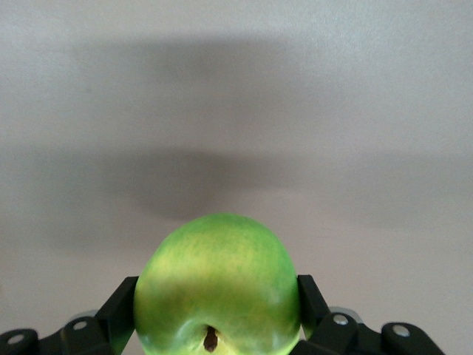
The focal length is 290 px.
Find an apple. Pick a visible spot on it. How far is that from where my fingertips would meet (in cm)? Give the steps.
Where the fingertips would meet: pixel (219, 282), depth ≈ 16.4 cm
Apple: pixel (217, 292), depth ≈ 11.4 cm
Ahead = object depth - fingertip depth = 11.4 - 16.4 = -5.0 cm
Right of the fingertips ≈ 0.3 cm
Down from the fingertips ≈ -1.4 cm
Total distance = √(ahead² + right² + down²) = √((-5.0)² + 0.3² + (-1.4)²) = 5.2 cm
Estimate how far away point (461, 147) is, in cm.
25.7
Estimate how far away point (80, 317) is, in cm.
11.0
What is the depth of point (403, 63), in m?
0.234
